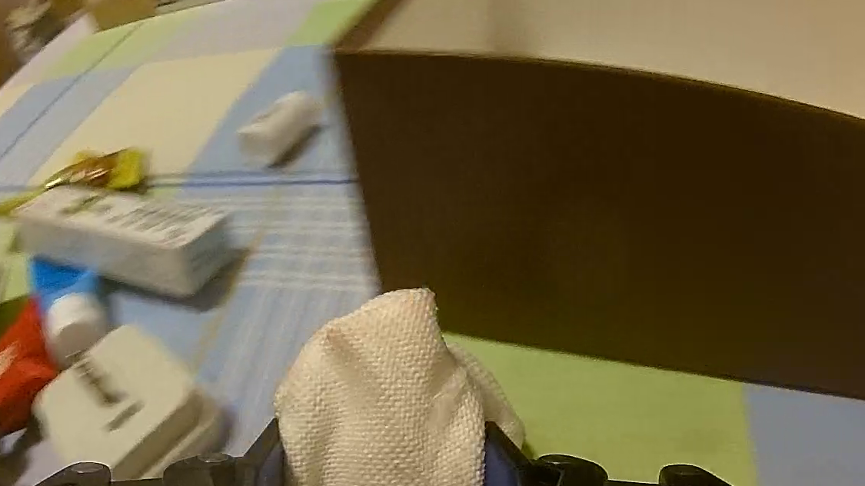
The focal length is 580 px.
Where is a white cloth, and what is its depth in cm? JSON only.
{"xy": [383, 411], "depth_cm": 11.8}
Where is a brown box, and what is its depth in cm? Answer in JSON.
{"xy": [639, 137], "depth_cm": 13.7}
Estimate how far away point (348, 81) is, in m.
0.155
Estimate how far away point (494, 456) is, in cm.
11.1
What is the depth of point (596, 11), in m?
0.326
